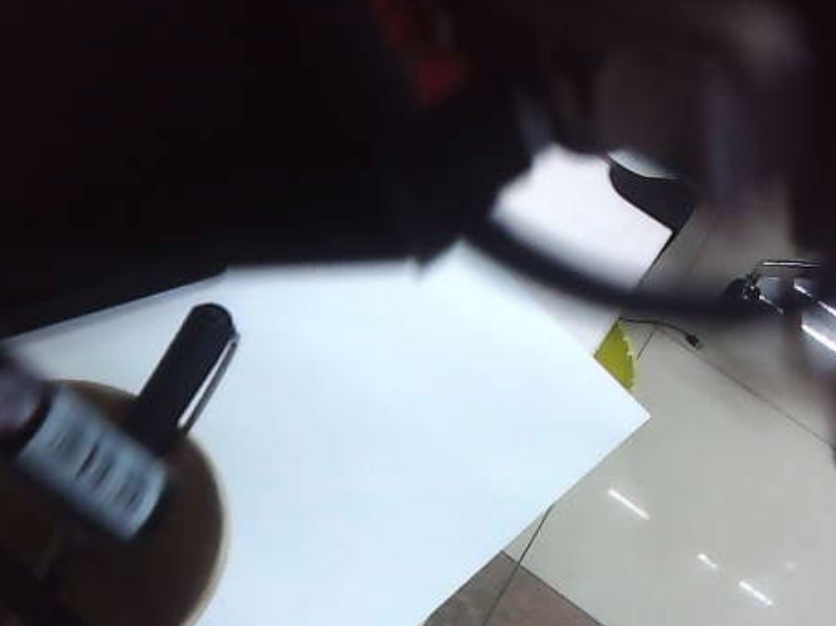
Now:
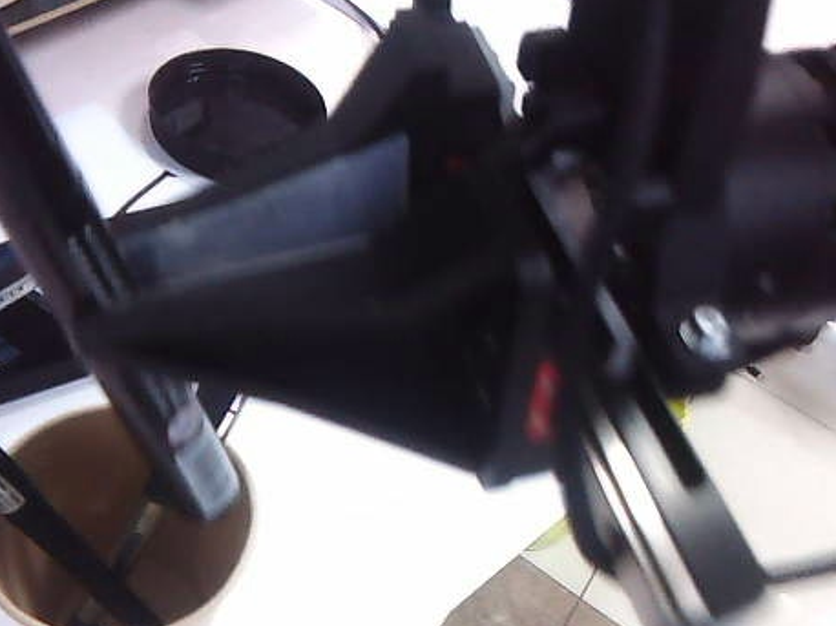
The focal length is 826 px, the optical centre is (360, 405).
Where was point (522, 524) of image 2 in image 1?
[506, 515]
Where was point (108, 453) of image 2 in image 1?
hidden
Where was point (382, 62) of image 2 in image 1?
moved
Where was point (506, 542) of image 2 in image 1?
[489, 536]
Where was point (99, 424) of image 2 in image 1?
hidden
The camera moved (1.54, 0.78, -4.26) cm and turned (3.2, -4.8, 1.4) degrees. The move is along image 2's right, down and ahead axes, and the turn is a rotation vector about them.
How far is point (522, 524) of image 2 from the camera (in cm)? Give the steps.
Same point in image 1: (506, 515)
Lens distortion: small
Corrected for the turn = (506, 515) rotated by (-3.2, 4.8, -1.4) degrees = (584, 560)
Parallax in x = 584 - 522 = 62 px
Pixels from centre = 584 - 360 = 224 px
Depth = (focal length * move right - pixels from centre * move ahead) / parallax = (826 * 1.54 - 224 * (-4.26)) / 62 = (1272.04 - (-954.24)) / 62 = 2226.28 / 62 = 35.9 cm
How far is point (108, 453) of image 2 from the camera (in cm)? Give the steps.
Same point in image 1: hidden, so can't triangulate
Depth ≈ 26.2 cm
